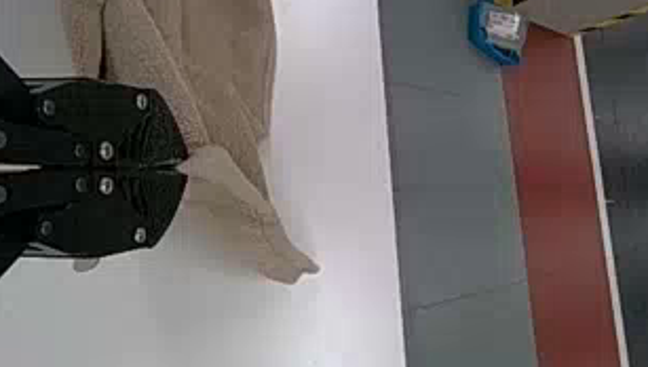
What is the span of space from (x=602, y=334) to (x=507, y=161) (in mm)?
1187

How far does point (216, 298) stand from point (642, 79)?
396.2cm

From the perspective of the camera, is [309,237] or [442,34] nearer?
[309,237]

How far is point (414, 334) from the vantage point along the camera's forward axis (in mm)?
1609

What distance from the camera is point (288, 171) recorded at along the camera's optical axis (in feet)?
1.455

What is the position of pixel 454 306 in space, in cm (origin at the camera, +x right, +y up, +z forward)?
(50.1, -47.1, 175.1)

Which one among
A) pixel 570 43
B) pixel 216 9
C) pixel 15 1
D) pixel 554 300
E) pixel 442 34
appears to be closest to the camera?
pixel 15 1

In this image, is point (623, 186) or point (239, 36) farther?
point (623, 186)

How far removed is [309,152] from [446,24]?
171.1 centimetres

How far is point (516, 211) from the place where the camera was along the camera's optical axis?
208.5cm

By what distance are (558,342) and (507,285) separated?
1.615 feet

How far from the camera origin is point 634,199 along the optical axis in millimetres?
2931

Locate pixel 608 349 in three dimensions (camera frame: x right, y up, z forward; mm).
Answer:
(1560, -906, 2469)

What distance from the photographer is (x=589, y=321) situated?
237.8 cm

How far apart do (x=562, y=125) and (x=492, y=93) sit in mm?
655

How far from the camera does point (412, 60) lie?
1779 mm

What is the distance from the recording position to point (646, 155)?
3171 millimetres

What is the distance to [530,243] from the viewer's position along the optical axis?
6.980ft

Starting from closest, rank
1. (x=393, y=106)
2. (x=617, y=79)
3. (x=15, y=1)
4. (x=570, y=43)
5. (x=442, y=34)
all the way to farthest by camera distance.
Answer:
(x=15, y=1), (x=393, y=106), (x=442, y=34), (x=570, y=43), (x=617, y=79)

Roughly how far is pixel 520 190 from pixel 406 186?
770 millimetres

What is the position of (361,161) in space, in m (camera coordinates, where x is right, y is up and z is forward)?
(0.042, 0.025, 0.499)

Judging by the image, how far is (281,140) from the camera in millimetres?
445
